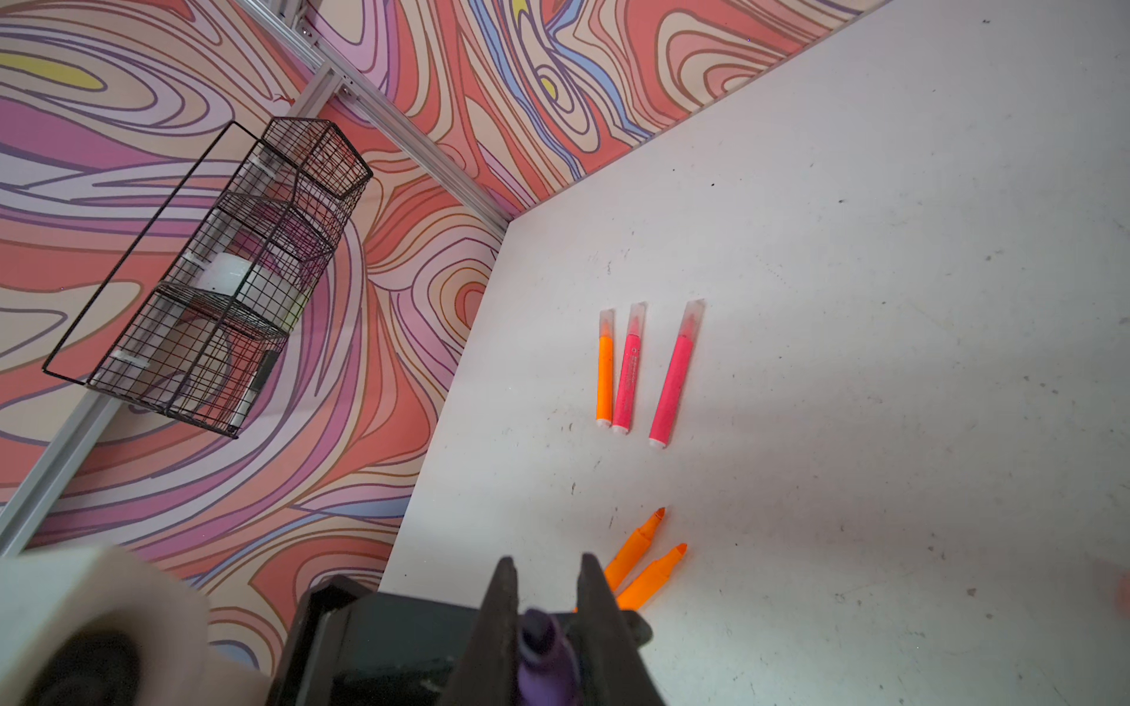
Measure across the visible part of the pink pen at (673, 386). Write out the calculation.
Physical size ~ 14.1 cm
Endpoints: (656, 447), (698, 300)
Size in pixels = sqrt((698 - 656)**2 + (447 - 300)**2) = 153 px
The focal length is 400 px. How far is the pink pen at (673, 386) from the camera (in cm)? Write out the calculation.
Distance = focal length * physical size / size in pixels = 400 * 14.1 / 153 = 36.9 cm
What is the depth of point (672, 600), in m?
0.290
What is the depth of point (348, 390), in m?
0.633
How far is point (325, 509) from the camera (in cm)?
59.2
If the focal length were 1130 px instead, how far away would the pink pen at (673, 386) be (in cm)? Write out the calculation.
Distance = focal length * physical size / size in pixels = 1130 * 14.1 / 153 = 104.1 cm
